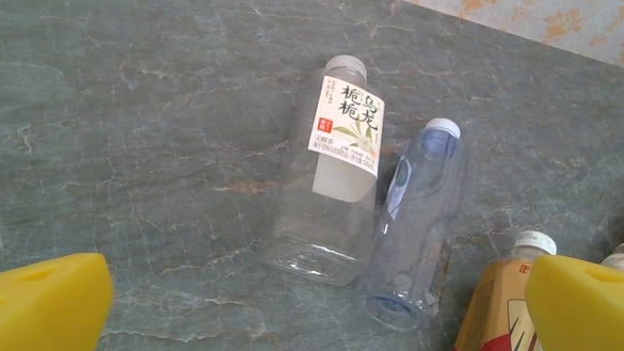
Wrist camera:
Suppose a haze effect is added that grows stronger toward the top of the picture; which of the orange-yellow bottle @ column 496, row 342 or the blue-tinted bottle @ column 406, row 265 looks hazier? the blue-tinted bottle
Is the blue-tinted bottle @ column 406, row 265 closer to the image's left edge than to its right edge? no
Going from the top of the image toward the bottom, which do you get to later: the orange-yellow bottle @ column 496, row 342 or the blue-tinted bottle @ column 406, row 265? the orange-yellow bottle
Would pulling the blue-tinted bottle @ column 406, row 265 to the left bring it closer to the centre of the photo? yes
